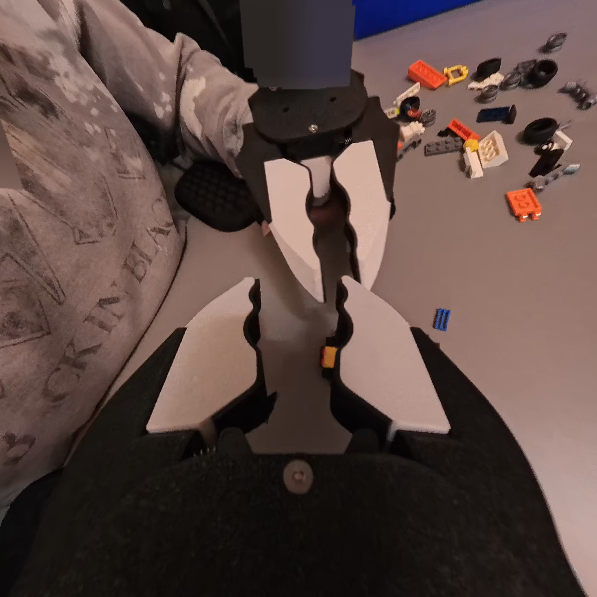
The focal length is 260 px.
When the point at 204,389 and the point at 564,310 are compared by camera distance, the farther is the point at 564,310.
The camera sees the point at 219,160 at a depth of 33.9 centimeters.
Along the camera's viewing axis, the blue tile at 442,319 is 18.9 centimeters out.
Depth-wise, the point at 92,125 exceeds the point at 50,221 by 3.5 centimeters.
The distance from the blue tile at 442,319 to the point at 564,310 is 7.2 centimeters.
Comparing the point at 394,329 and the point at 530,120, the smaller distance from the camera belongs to the point at 394,329.
